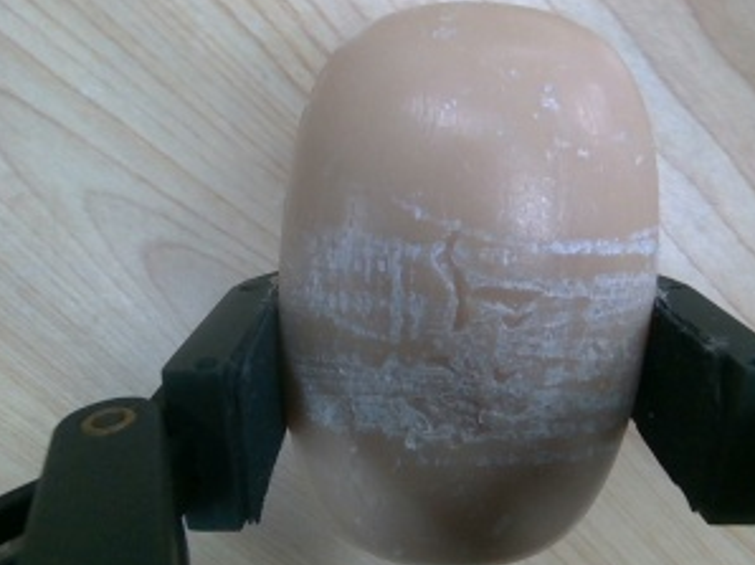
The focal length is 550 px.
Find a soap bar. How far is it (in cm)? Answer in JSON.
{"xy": [467, 236], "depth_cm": 6.0}
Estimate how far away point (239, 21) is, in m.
0.102
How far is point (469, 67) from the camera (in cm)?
6.1
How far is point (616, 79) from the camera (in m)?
0.067
